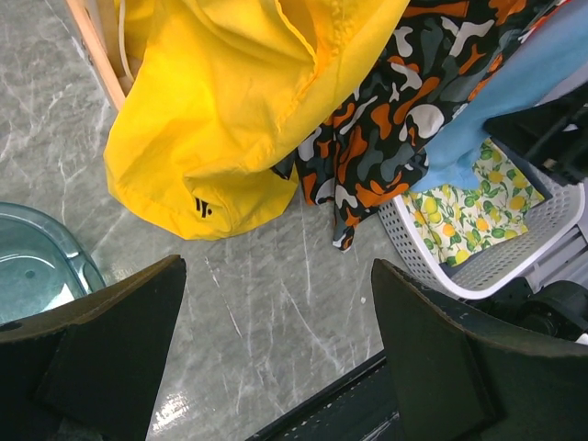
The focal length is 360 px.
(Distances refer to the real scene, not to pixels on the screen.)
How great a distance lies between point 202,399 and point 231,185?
0.821 ft

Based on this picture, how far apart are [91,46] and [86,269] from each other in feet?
0.842

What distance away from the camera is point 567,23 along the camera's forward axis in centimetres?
34.1

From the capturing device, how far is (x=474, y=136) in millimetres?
455

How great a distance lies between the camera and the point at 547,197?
0.604 metres

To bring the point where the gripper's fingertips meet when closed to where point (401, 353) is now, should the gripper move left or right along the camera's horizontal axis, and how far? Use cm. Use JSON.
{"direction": "right", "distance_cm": 3.9}

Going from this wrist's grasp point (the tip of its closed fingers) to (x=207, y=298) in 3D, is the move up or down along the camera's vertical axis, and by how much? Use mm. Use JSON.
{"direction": "down", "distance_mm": 73}

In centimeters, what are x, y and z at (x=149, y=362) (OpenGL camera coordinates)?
(-4.6, -4.4, -11.3)

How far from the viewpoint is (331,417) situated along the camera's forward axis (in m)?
0.451

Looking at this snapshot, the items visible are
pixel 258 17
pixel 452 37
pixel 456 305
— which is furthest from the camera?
pixel 452 37

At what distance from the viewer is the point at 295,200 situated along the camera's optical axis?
499 mm

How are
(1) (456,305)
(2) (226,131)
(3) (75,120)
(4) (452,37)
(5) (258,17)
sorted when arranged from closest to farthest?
(1) (456,305), (5) (258,17), (4) (452,37), (2) (226,131), (3) (75,120)

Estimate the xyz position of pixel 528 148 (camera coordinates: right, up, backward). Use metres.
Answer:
(0.251, 0.079, -0.379)

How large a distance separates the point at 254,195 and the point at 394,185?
172 millimetres

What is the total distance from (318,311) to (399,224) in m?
0.160

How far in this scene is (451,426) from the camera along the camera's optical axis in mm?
77

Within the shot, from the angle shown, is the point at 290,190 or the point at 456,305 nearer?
the point at 456,305

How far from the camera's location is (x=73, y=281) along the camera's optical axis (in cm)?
39.0

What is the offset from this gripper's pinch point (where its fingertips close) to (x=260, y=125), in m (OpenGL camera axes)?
(-0.023, 0.104, -0.170)

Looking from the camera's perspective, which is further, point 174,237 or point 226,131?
point 174,237

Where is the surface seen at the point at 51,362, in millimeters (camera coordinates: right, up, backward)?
(-46, -27, -68)

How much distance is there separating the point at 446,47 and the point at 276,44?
167mm

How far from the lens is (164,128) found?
40.4 cm

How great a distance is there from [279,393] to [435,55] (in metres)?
0.409

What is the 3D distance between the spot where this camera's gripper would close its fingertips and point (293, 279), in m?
0.330

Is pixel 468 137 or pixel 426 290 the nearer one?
pixel 426 290

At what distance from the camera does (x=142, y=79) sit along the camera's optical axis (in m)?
0.407
